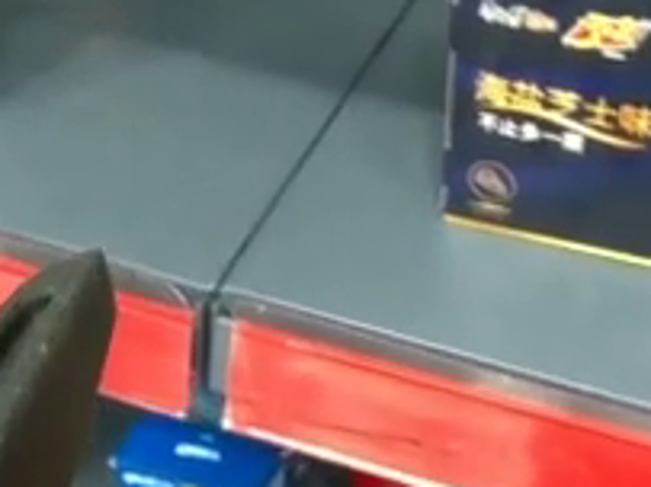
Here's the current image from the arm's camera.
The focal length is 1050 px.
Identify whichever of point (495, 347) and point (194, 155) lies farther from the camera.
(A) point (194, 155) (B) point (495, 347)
A

